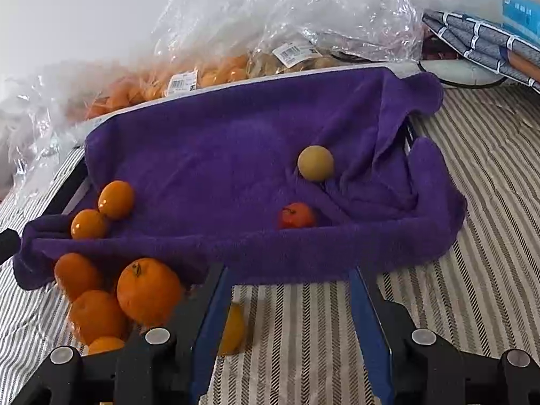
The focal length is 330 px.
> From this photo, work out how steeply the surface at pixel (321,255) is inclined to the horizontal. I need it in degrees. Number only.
77
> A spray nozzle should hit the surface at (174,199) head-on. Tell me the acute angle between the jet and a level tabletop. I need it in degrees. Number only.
89
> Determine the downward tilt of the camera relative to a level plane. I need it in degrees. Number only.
42
